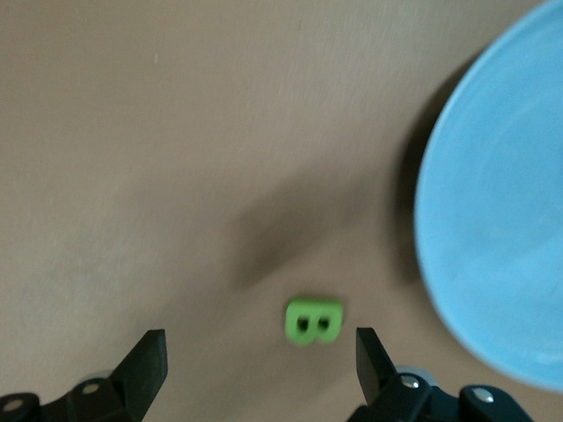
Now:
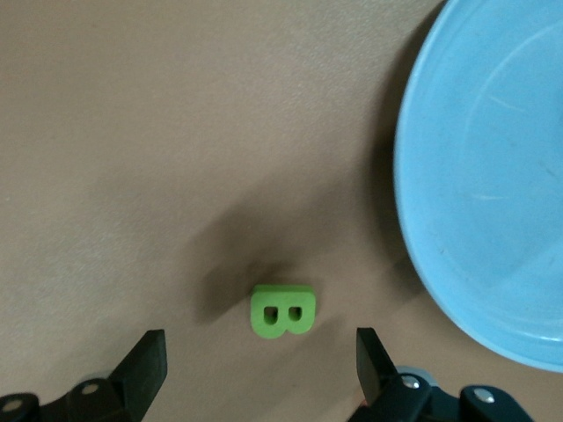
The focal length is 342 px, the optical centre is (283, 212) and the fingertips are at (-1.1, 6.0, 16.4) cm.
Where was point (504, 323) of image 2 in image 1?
[506, 343]
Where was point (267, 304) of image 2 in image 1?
[300, 314]
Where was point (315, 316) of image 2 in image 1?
[341, 325]
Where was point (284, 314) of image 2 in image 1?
[314, 323]
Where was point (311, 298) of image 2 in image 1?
[339, 310]
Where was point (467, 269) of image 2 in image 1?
[475, 295]
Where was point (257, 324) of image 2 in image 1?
[290, 333]
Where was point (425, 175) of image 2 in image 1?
[442, 210]
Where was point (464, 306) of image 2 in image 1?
[470, 326]
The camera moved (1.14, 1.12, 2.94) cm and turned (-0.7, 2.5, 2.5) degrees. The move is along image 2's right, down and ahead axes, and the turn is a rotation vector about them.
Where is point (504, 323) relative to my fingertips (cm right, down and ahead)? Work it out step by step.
Match in image 1: (506, 343)
Lens distortion: small
Corrected for the turn = (506, 343) rotated by (0.7, -2.5, -2.5) degrees = (490, 326)
Disparity in x = 490 − 504 = -14 px
Pixels from centre = 490 − 283 = 207 px
Depth = (focal length × move right − pixels from centre × move ahead) ÷ disparity = (342 × 1.14 − 207 × 2.94) ÷ (-14) = (389.88 − 608.58) ÷ (-14) = -218.7 ÷ (-14) = 15.6 cm
Right of the camera ≈ 10.2 cm
Down from the camera ≈ 5.2 cm
From the fingertips = (right, down, depth) − fingertips = (10.2, 5.2, 15.6) − (-1.1, 6.0, 16.4) = (11.3, -0.8, -0.8) cm
Between the fingers? no
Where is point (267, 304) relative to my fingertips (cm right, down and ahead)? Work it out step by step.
Match in image 1: (300, 314)
Lens distortion: small
Corrected for the turn = (300, 314) rotated by (0.7, -2.5, -2.5) degrees = (289, 309)
Disparity in x = 289 − 267 = 22 px
Pixels from centre = 289 − 283 = 6 px
Depth = (focal length × move right − pixels from centre × move ahead) ÷ disparity = (342 × 1.14 − 6 × 2.94) ÷ 22 = (389.88 − 17.64) ÷ 22 = 372.24 ÷ 22 = 16.9 cm
Right of the camera = (x − centre x) × depth ÷ focal length = (267 − 283) × 16.9 ÷ 342 = -0.8 cm
Down from the camera = (y − centre y) × depth ÷ focal length = (304 − 212) × 16.9 ÷ 342 = 4.5 cm
From the fingertips = (right, down, depth) − fingertips = (-0.8, 4.5, 16.9) − (-1.1, 6.0, 16.4) = (0.3, -1.5, 0.5) cm
Between the fingers? maybe
